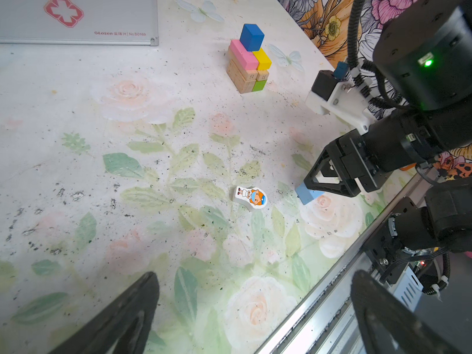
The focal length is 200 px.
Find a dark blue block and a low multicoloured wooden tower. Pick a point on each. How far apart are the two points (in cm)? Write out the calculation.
Dark blue block: at (252, 34), depth ≈ 35.6 cm
Low multicoloured wooden tower: at (250, 63), depth ≈ 36.7 cm
Offset across the image ≈ 4.2 cm
Depth offset = 36.7 - 35.6 = 1.1 cm
Straight-line distance = √(offset across the image² + depth offset²) = √(4.2² + 1.1²) = 4.3 cm
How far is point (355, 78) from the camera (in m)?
0.22
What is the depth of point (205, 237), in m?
0.26
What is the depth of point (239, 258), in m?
0.26
